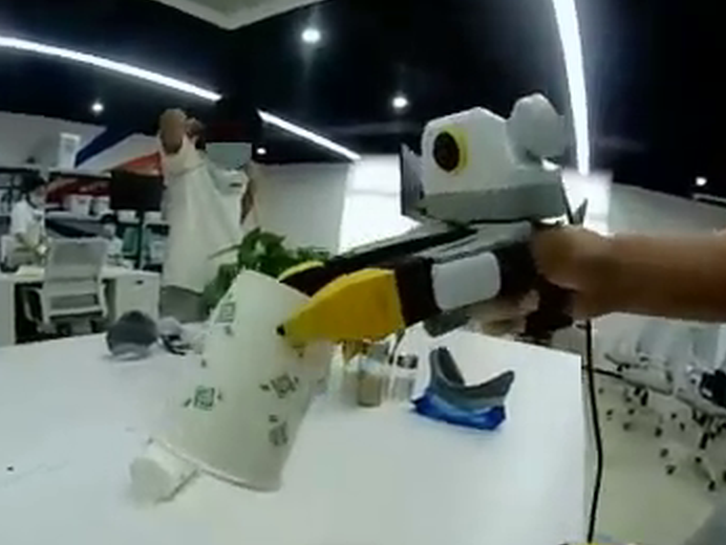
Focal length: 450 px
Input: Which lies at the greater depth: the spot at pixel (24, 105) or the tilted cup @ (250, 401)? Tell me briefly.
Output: The spot at pixel (24, 105), by depth.
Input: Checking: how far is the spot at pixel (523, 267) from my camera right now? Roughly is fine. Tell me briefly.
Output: It's roughly 22 cm from the lens.
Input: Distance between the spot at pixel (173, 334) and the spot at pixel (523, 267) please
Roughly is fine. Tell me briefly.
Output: It comes to 109 cm.
